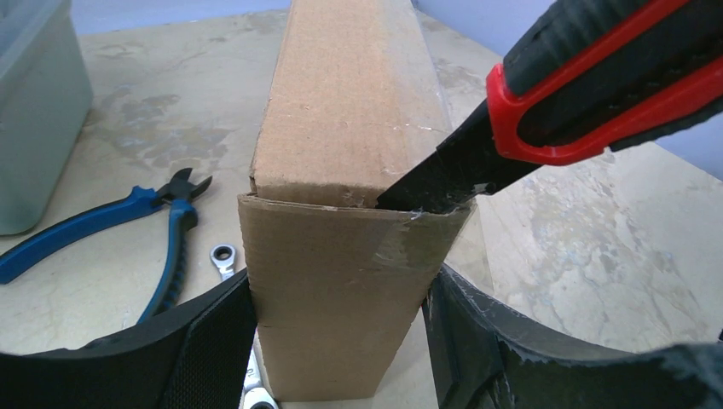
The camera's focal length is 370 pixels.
<question>In a top-to-bottom list of what's in the photo, would the small ratchet wrench @ (223, 256) be placed after the knife @ (588, 94)?</question>
<answer>yes</answer>
<question>Viewing this photo the right way up, on which side of the small ratchet wrench @ (223, 256) does the knife @ (588, 94) appear: left or right?</question>
<answer>right</answer>
<question>Suppose the small ratchet wrench @ (223, 256) and the knife @ (588, 94) traded spots. Would the small ratchet wrench @ (223, 256) then be farther from the camera than the knife @ (588, 94)?</question>
<answer>no</answer>
<question>With a depth crop keeping only points farther than some threshold, which of the knife @ (588, 94) or the small ratchet wrench @ (223, 256) could be kept while the other is removed?</question>
<answer>the small ratchet wrench</answer>
<question>Trimming a strip off just one side edge, which side, left or right, would you crop to cut out the small ratchet wrench @ (223, 256) but keep the knife @ (588, 94)?</question>
<answer>left</answer>
